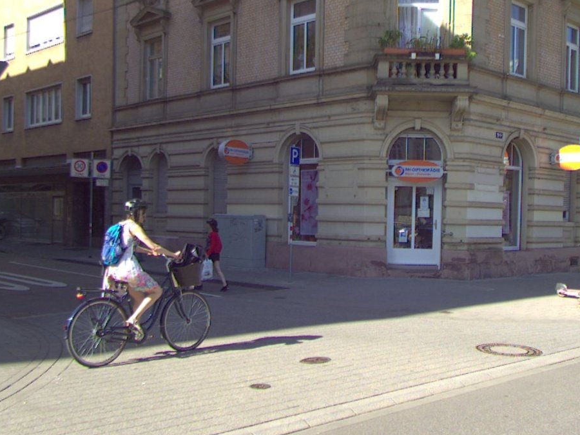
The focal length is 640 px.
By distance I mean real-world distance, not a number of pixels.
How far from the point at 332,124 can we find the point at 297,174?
238 cm

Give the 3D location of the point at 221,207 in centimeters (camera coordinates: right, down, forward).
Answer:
(-219, -30, 2056)

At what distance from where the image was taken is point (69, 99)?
26.3 meters

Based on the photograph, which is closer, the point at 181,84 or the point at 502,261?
the point at 502,261

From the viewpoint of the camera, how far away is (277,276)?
1627 centimetres

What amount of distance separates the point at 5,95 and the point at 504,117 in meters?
23.5

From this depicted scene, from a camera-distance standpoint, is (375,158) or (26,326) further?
(375,158)

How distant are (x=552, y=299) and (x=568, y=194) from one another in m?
8.32

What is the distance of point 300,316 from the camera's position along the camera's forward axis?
10025 mm

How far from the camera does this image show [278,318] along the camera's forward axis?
9.86 meters

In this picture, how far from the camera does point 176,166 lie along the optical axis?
70.4 feet

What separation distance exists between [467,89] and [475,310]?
627cm

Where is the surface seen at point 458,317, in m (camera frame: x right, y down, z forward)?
(2.76, 1.57, 10.36)

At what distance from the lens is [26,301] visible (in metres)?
11.7

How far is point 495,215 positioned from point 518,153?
2.79 meters

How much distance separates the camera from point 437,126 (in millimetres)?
16056

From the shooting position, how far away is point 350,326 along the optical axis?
9131 mm

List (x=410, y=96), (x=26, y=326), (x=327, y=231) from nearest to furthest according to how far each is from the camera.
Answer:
(x=26, y=326) < (x=410, y=96) < (x=327, y=231)

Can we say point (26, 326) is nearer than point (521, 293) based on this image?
Yes

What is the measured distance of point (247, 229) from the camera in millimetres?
18207

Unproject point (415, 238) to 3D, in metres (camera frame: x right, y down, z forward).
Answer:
(3.88, 0.61, 19.52)

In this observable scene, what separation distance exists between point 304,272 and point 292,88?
16.4 feet

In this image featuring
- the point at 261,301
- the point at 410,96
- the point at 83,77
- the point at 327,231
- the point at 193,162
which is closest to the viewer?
the point at 261,301
